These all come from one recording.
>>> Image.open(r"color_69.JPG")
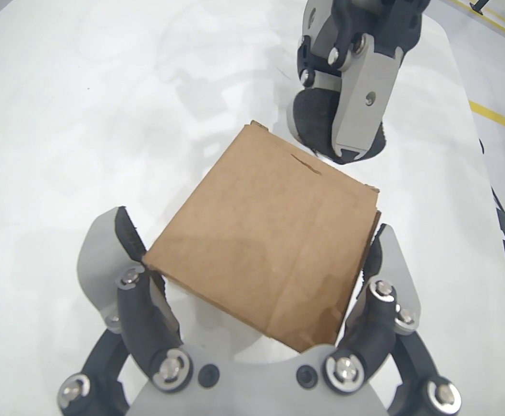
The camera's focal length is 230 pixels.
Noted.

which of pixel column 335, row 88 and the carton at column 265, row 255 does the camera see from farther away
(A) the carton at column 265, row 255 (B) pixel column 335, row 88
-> B
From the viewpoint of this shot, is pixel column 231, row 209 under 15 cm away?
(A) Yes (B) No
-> A
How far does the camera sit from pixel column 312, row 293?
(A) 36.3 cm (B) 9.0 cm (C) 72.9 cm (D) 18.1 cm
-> B
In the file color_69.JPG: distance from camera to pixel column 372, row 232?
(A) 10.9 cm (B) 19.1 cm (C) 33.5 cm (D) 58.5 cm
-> A
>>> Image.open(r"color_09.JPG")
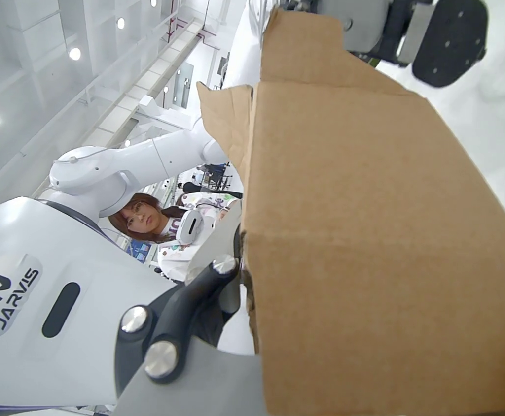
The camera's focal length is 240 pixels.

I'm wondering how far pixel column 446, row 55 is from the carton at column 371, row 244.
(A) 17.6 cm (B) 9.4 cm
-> A
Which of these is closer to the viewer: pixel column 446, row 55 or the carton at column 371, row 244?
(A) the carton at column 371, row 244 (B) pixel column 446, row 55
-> A
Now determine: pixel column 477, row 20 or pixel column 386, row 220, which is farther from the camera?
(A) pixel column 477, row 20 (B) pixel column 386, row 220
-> A
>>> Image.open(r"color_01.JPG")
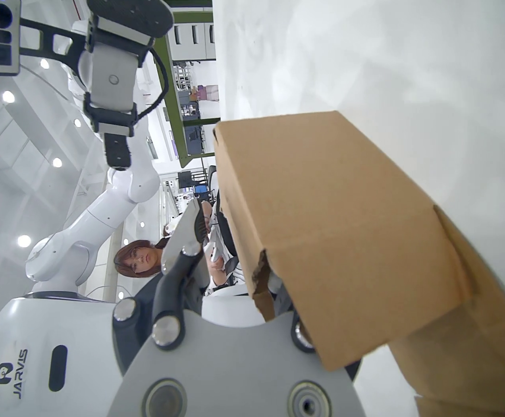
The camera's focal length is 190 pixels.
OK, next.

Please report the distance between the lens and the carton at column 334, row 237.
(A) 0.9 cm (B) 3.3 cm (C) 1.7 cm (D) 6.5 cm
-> D
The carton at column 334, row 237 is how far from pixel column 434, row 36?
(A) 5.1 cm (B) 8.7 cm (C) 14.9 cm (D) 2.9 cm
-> B
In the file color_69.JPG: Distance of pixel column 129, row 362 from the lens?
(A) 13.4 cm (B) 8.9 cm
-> A
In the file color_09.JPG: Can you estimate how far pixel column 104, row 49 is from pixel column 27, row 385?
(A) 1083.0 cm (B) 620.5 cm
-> B
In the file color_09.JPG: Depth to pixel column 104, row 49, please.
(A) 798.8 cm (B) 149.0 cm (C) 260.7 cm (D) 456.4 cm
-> D
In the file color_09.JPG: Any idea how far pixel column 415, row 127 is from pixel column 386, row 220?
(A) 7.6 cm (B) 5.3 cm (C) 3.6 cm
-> B
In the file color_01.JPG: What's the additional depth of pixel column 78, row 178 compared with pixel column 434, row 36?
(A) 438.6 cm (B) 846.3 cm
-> A
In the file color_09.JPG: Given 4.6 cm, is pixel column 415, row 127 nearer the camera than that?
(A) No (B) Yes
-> A
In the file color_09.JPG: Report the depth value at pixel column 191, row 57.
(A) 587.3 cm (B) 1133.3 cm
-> A
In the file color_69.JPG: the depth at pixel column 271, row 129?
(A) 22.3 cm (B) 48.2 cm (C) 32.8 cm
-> A
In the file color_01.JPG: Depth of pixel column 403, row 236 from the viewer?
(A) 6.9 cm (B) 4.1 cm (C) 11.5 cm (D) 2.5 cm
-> A
